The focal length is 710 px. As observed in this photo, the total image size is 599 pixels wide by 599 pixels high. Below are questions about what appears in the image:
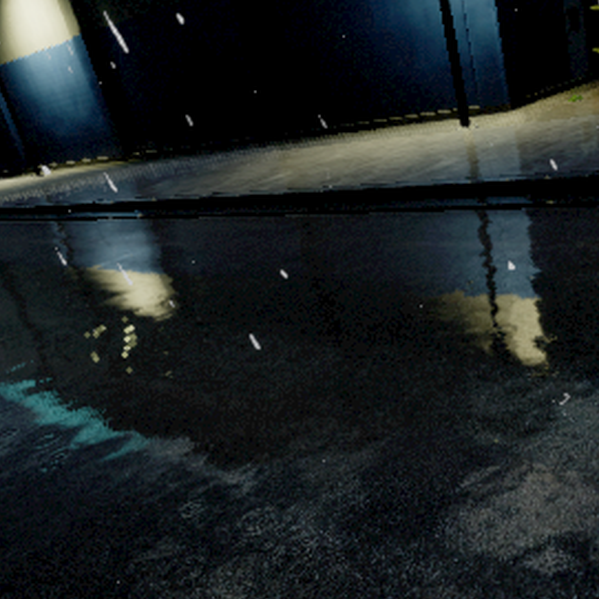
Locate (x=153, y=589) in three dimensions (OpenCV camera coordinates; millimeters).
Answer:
(-689, 1441, 3612)

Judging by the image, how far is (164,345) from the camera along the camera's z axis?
288 inches

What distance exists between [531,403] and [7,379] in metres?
5.40

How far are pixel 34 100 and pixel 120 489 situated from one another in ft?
124

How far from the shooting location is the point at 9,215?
22.1 m

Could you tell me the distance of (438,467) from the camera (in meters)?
3.86

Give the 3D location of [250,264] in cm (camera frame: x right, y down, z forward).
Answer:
(-55, -44, 972)

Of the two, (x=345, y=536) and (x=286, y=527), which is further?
(x=286, y=527)

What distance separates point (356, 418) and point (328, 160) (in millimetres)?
12173

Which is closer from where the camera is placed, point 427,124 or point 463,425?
point 463,425

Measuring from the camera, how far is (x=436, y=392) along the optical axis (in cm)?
473

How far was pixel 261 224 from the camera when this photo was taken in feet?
40.2

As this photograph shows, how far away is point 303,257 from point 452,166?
3750mm

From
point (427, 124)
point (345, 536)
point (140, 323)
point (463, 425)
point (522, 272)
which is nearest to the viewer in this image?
point (345, 536)

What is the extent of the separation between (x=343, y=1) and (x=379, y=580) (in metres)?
21.9

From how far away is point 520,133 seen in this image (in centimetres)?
1342

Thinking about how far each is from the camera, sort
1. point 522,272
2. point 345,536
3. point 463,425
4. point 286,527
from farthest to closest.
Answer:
1. point 522,272
2. point 463,425
3. point 286,527
4. point 345,536

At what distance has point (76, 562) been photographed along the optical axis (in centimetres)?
406

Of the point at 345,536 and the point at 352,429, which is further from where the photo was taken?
the point at 352,429

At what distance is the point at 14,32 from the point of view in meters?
37.7

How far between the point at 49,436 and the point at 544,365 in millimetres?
3814

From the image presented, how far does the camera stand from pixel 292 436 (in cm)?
472

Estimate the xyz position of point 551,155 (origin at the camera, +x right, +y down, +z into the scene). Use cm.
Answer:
(390, -220, 1049)
